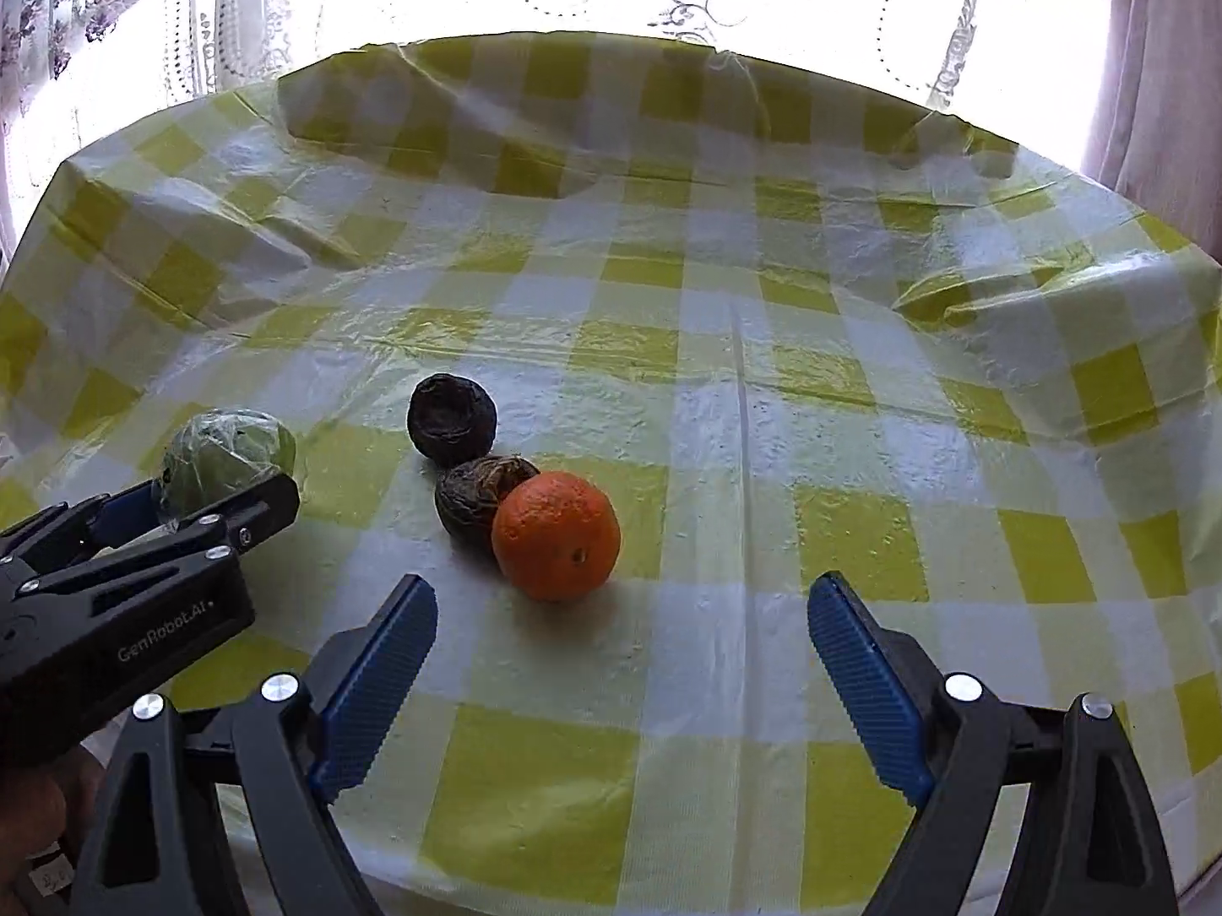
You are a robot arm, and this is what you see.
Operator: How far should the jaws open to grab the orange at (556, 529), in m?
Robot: 0.040 m
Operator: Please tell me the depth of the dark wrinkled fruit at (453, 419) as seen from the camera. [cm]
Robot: 20.6 cm
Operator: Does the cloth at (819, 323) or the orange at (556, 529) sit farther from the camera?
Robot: the cloth
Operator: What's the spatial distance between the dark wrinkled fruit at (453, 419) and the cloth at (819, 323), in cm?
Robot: 24.2 cm
